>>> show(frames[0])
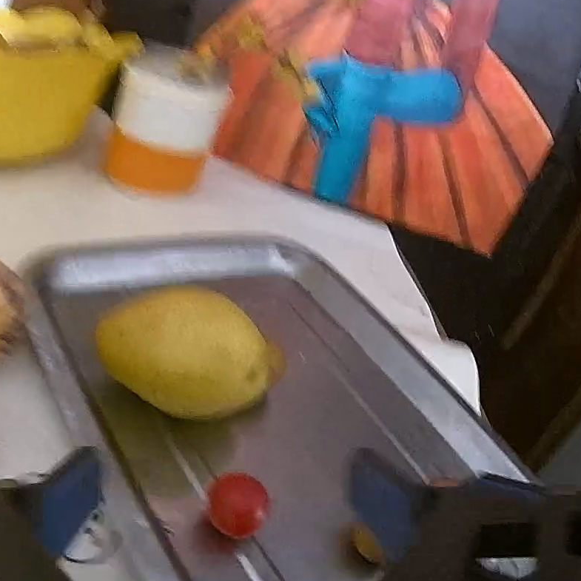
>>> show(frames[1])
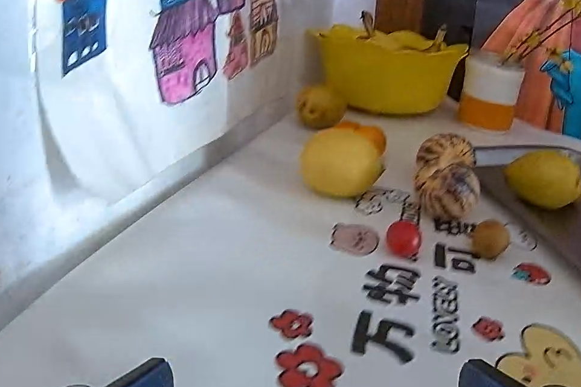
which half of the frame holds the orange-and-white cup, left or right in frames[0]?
left

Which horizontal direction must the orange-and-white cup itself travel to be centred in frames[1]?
left

